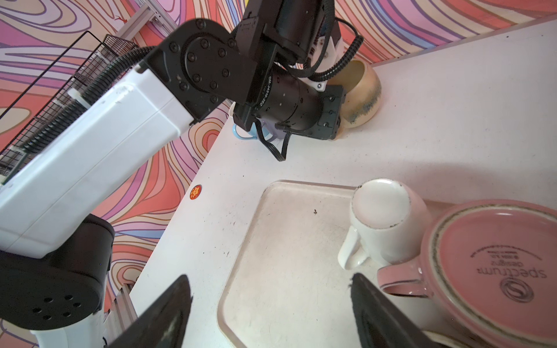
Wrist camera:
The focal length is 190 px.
Which way to the tray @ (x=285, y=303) from the tool tip, left or right? Answer: right
Can you see if the pink mug @ (x=484, y=266) is left of the fingertips? Answer yes or no. Answer: no
aligned with the white mug @ (x=389, y=213) within 50 mm? Answer yes or no. Answer: no
Which direction, left or right, aligns the end effector with the handle @ (x=351, y=249)? Answer: right
